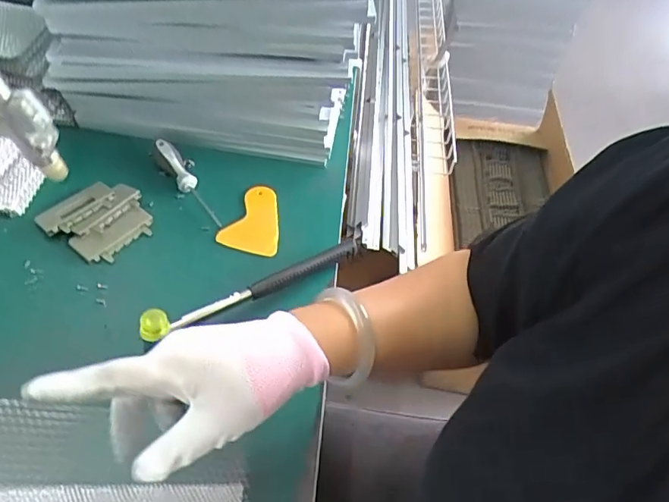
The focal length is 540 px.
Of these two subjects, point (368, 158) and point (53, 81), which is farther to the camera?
point (368, 158)

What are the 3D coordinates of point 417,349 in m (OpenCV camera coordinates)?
(0.066, 0.079, 0.428)

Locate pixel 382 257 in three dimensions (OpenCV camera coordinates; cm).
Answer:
(7.7, 1.0, 85.7)

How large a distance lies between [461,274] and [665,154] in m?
0.206

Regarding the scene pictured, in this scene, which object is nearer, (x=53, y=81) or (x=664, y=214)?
(x=664, y=214)

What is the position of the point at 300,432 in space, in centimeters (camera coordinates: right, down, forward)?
(-2.9, 15.8, 46.4)

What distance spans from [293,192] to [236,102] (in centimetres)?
20.3

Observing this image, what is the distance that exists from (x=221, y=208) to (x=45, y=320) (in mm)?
219

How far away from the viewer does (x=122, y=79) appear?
2.067ft

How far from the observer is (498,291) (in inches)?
15.01

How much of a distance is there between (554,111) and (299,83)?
0.894 m

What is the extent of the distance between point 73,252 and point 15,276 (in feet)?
0.203

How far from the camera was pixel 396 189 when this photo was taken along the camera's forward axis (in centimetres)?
137.0

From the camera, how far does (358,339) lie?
1.329 ft

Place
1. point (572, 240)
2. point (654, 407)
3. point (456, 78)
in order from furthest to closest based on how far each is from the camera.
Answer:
point (456, 78), point (572, 240), point (654, 407)

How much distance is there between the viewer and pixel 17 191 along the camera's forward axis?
0.632 metres

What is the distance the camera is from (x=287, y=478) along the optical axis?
1.494 ft

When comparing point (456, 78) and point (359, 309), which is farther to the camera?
point (456, 78)

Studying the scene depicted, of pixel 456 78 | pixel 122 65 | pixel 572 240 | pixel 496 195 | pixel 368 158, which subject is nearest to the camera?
pixel 572 240

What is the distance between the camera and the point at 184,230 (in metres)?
0.615

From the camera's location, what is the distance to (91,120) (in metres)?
0.701

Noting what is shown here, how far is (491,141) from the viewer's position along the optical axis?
4.154ft

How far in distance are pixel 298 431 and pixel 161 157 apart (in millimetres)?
391
